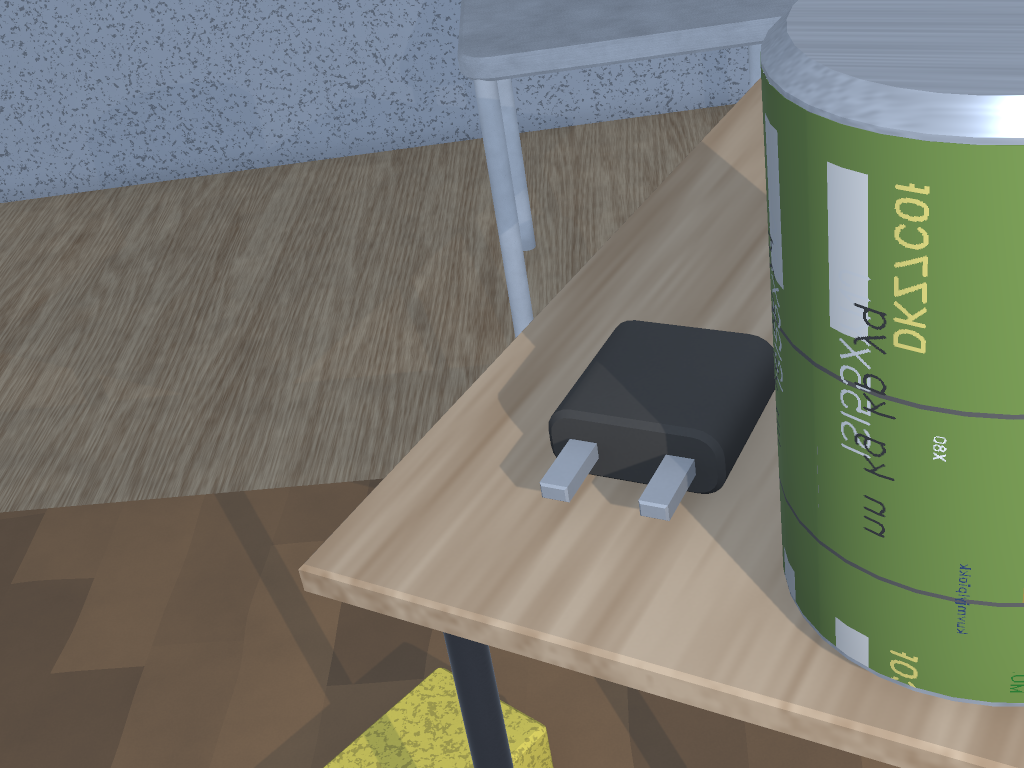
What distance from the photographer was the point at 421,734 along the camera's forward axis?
1.716ft

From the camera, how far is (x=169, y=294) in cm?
226.3

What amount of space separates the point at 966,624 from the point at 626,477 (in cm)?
9.2

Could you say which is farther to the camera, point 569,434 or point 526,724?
point 526,724

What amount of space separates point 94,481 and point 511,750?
1.442 m

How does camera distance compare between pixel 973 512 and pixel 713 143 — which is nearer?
pixel 973 512

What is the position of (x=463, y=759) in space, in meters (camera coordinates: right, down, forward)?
(-0.018, 0.138, 0.510)

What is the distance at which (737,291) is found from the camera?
362 mm

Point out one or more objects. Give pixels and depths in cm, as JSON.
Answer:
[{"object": "plug", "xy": [661, 412], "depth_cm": 29.2}]

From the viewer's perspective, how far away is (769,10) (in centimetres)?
164.5

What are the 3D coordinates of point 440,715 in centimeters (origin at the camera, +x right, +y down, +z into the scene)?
(-2.7, 12.6, 53.0)

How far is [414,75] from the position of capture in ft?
8.370

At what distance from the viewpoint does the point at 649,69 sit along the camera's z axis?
8.361 feet

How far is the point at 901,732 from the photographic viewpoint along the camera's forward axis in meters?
0.234

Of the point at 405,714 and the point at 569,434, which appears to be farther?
the point at 405,714

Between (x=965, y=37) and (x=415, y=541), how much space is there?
15.4 centimetres

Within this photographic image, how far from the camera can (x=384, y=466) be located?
1.778 meters

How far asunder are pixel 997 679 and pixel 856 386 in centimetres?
5.7
